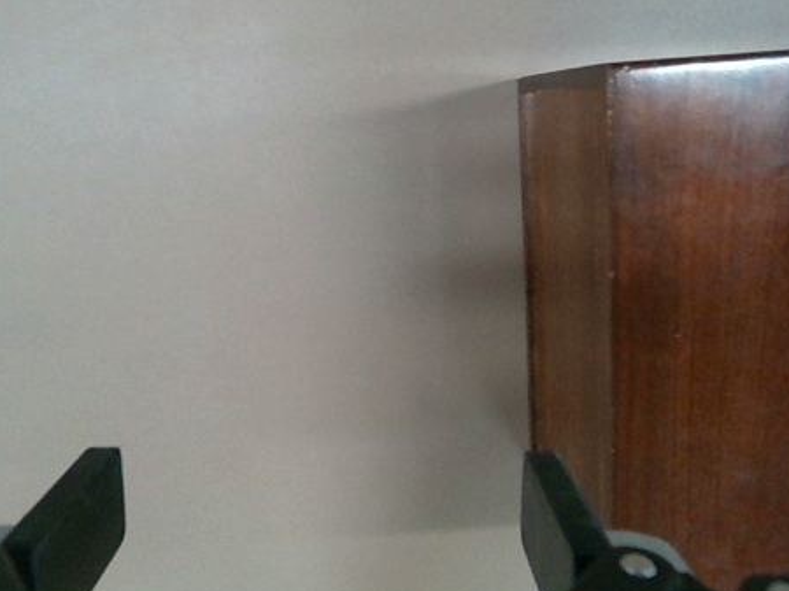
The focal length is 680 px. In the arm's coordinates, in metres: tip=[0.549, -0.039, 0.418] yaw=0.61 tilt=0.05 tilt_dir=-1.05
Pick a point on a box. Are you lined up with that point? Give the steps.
Box: pixel (763, 328)
Spot straight below the gripper: (355, 233)
Error right in the picture ~ 0.232 m
Error up in the picture ~ -0.028 m
Picture right, in the arm's axes = (cos(yaw), sin(yaw)) = (cos(0.61), sin(0.61)) = (0.820, 0.573)
Picture up, in the arm's axes = (-sin(yaw), cos(yaw)) = (-0.573, 0.820)
Move = error right * picture right + error up * picture up = 0.232 * (0.820, 0.573) + (-0.028) * (-0.573, 0.820) = (0.206, 0.110) m
New position = tip + move = (0.549, -0.039) + (0.206, 0.110) = (0.755, 0.071) m
Length of the move = sqrt(0.206**2 + 0.110**2) = 0.234 m
Lined up (within 0.02 m)? 0.234 >= 0.02, so no
